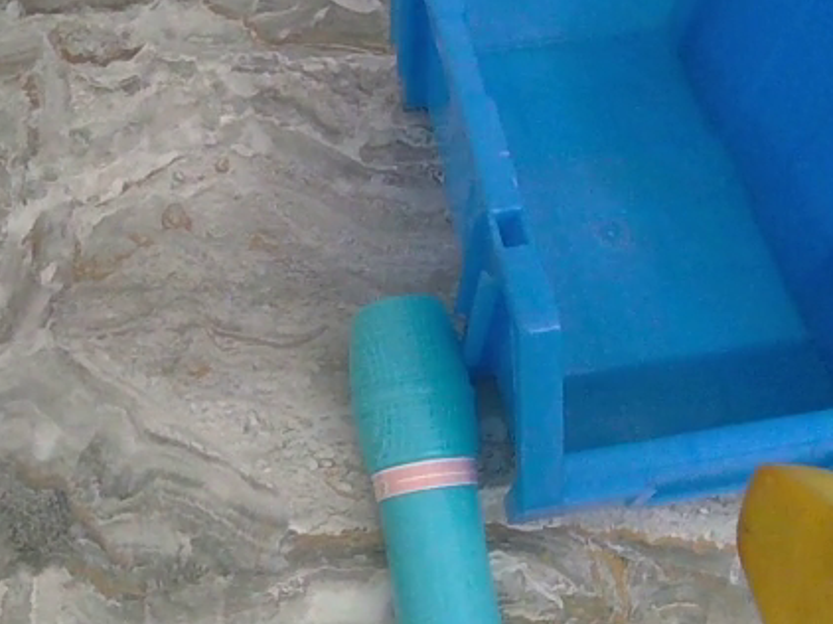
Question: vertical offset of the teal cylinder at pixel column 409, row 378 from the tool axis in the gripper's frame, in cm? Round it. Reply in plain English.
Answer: Shift 9 centimeters down.

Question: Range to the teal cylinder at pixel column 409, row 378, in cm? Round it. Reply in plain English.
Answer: 27 centimeters, roughly.

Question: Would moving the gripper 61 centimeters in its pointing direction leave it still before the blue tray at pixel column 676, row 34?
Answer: no

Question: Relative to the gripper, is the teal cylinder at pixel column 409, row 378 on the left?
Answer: no

